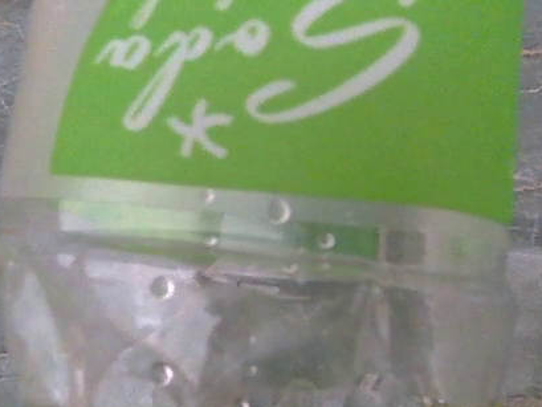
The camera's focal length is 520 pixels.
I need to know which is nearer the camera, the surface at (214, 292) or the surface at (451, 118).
the surface at (214, 292)
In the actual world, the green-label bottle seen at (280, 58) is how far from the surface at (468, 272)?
roughly 0.051 m
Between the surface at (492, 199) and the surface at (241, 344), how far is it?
roughly 0.056 m
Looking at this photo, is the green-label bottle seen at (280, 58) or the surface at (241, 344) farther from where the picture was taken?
the green-label bottle seen at (280, 58)
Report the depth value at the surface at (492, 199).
roughly 0.096 m
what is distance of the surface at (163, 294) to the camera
roughly 0.076 m
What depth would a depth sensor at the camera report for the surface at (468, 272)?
roughly 0.092 m
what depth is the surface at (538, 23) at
roughly 0.102 m
